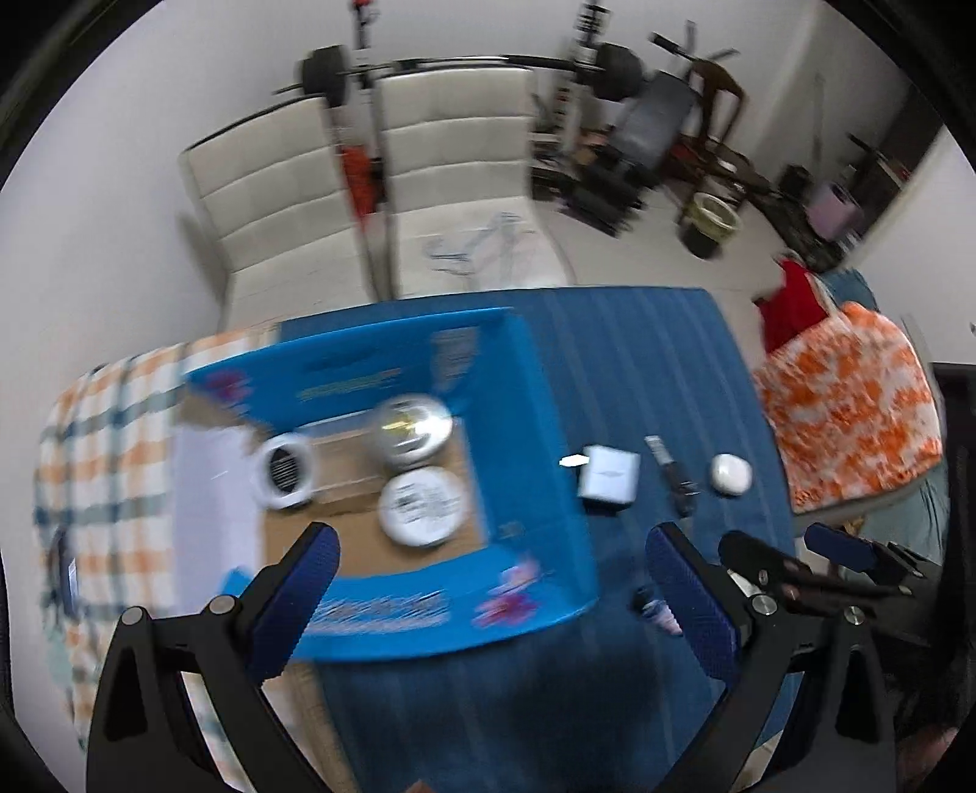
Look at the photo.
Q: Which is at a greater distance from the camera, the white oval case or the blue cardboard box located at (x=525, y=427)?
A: The white oval case.
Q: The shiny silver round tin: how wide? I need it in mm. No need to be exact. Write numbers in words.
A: Seventy-six millimetres.
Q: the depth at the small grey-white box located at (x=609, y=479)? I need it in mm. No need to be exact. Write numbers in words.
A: Three hundred fifty-seven millimetres.
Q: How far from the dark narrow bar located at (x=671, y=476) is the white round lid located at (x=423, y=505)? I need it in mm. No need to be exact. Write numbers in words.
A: Two hundred seventy-five millimetres.
